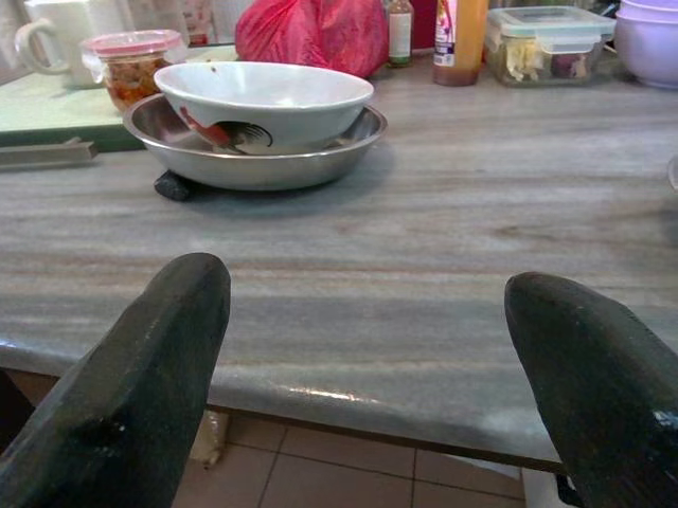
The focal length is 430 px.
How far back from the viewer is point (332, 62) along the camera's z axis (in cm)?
45.6

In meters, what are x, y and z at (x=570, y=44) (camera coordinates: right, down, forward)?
(0.228, -0.206, 0.426)

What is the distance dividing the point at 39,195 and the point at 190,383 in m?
0.306

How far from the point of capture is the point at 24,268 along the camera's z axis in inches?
9.19

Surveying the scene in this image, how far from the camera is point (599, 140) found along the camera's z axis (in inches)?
13.31

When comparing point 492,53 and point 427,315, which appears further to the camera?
point 492,53

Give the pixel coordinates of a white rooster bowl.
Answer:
[261,97]

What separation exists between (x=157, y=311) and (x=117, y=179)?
0.292 meters

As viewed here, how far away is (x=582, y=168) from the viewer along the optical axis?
11.74 inches

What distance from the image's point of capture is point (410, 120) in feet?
1.298

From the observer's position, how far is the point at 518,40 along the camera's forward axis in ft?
1.421

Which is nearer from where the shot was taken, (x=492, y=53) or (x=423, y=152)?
(x=423, y=152)

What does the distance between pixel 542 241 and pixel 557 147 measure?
141 millimetres

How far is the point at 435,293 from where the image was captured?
0.654 ft

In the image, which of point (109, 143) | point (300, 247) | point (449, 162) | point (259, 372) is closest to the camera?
point (259, 372)

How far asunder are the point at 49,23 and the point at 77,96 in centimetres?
7.1

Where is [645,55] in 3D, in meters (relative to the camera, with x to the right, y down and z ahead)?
(0.297, -0.190, 0.417)

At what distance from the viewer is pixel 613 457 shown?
64 millimetres
